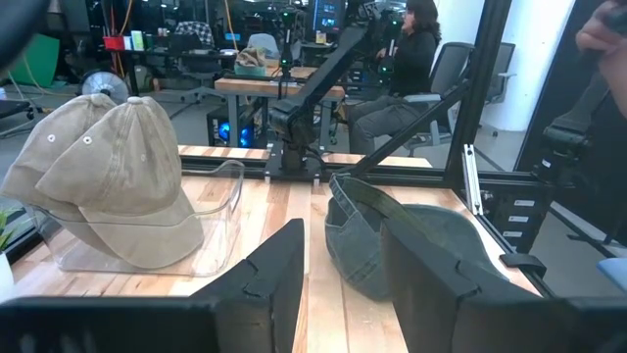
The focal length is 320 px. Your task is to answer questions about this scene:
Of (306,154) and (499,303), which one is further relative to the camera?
(306,154)

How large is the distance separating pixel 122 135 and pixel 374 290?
1.180ft

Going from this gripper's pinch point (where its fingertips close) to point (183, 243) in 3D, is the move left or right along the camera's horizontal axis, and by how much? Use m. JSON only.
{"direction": "left", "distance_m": 0.184}

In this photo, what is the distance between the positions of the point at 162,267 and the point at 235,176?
0.31 m

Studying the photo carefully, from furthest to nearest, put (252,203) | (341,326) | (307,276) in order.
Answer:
(252,203) > (307,276) > (341,326)

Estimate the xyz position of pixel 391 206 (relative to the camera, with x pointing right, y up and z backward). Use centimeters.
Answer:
(12.7, -4.5, -53.0)

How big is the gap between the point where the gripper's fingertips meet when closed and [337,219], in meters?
0.33

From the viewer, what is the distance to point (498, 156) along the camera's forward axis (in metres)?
3.19

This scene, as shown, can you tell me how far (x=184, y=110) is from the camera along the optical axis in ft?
13.89

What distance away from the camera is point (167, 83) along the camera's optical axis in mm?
4459

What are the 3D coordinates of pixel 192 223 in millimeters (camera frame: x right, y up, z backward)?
(-152, -54, -391)

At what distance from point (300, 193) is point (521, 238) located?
548mm

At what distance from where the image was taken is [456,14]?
11.341 ft

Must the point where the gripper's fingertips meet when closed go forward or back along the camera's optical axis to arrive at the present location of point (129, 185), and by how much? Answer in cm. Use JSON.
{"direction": "forward", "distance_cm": 27.1}

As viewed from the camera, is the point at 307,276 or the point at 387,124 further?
the point at 387,124

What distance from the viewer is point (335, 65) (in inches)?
26.41

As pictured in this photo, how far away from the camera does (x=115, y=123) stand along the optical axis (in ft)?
1.25

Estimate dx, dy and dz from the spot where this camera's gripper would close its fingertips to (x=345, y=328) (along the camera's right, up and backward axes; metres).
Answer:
(0.024, -0.154, -0.256)

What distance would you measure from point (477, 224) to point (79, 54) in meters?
5.08

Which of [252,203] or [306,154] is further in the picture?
[306,154]

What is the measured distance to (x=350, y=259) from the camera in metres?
0.39

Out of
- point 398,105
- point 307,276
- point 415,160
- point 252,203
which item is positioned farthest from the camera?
point 398,105

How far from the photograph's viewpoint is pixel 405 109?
2216 mm

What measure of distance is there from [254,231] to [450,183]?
17.79 inches

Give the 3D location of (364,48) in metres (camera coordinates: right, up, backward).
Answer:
(0.107, 0.283, -0.684)

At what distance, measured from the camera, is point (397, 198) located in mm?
667

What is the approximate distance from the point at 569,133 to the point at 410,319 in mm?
783
